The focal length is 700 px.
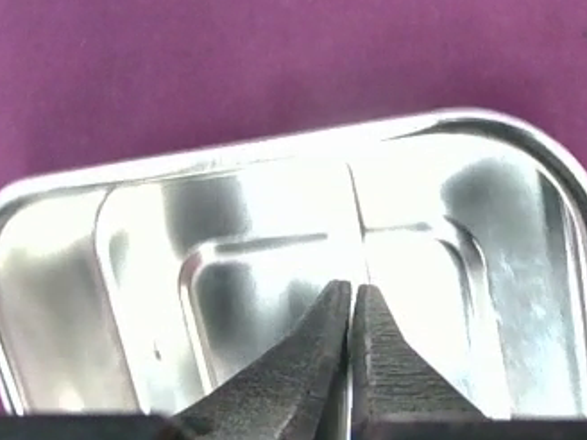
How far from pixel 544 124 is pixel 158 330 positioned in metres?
0.135

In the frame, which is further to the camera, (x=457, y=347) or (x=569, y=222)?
(x=457, y=347)

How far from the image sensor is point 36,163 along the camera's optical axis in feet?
0.741

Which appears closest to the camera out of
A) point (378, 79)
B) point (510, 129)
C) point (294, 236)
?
point (510, 129)

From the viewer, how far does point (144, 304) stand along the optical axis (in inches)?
8.98

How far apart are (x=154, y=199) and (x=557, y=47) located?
123mm

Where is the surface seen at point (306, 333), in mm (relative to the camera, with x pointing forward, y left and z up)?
(112, -2, -18)

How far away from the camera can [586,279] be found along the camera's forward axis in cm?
17.4

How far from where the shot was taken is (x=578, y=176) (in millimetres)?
155

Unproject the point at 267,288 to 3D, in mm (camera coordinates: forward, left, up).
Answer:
(212, 7, -21)

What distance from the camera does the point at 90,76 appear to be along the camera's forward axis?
0.212 metres

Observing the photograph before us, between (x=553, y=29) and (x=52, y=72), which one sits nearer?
(x=553, y=29)

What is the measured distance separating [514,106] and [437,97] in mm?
20

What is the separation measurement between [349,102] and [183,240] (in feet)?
0.223

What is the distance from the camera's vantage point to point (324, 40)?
0.185m

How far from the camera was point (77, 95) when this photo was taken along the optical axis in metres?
0.215

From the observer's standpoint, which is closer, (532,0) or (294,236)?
(532,0)

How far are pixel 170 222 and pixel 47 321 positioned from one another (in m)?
0.044

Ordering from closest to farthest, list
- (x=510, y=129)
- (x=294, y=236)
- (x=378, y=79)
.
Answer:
(x=510, y=129) → (x=378, y=79) → (x=294, y=236)

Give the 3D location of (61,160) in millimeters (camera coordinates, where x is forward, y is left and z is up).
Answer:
(222, 70, 18)

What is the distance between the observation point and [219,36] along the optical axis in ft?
0.639

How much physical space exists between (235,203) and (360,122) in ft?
0.148

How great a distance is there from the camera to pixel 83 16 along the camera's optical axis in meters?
0.207
